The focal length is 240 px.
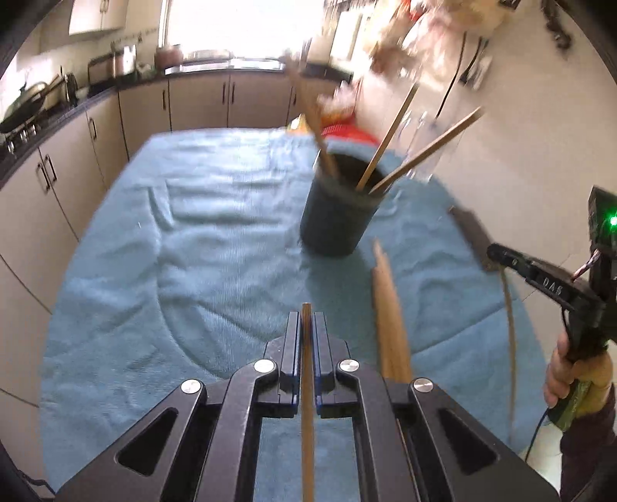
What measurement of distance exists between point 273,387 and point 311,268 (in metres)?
0.194

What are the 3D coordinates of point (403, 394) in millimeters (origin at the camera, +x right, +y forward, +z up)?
(33, 66, -46)

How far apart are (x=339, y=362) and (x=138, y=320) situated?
0.655 ft

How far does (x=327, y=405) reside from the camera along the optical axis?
65mm

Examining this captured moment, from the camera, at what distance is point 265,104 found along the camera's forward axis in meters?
1.172

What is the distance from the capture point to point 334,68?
4.300ft

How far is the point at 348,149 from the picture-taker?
500 millimetres

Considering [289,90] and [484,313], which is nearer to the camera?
[484,313]

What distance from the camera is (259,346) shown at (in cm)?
19.5

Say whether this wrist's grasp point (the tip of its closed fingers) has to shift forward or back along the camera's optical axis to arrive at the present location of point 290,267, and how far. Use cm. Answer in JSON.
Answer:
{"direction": "forward", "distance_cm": 12.7}

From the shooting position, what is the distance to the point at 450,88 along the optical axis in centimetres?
49.1

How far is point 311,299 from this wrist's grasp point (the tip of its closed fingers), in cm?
10.7

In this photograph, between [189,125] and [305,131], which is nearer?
[305,131]

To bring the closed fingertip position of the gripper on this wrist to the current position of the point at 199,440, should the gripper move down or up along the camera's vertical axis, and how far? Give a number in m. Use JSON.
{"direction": "down", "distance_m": 0.019}

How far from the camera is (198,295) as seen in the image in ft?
0.694

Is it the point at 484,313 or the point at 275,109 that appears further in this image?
the point at 275,109

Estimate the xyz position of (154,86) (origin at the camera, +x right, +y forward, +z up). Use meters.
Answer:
(-0.879, 0.877, 0.980)

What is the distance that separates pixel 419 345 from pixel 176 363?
23.9 centimetres

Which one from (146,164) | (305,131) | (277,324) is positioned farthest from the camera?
(305,131)

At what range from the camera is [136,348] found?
161mm

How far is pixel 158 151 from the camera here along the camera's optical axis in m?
0.372

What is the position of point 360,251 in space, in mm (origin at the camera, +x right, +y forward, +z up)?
(68, 295, 6)

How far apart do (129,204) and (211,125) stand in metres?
1.227

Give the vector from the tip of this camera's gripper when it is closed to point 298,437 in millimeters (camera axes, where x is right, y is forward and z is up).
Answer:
(-7, 17, -108)

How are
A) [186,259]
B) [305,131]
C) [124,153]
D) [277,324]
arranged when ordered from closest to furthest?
[277,324] < [186,259] < [305,131] < [124,153]

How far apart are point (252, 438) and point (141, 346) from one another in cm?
18.1

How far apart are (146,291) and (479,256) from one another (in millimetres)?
492
